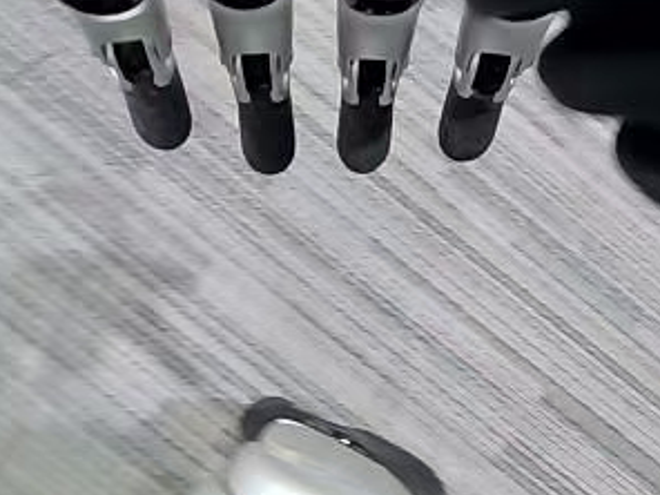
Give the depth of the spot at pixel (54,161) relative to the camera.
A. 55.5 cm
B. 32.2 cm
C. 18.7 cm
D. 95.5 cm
A
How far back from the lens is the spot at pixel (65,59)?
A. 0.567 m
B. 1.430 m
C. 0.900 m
A
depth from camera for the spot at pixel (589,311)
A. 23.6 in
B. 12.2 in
A
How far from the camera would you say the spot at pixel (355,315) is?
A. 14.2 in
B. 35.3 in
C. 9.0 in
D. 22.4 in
D
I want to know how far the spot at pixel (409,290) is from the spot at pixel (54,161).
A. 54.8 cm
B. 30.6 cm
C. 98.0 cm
B
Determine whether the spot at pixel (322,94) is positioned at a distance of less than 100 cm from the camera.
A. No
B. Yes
B
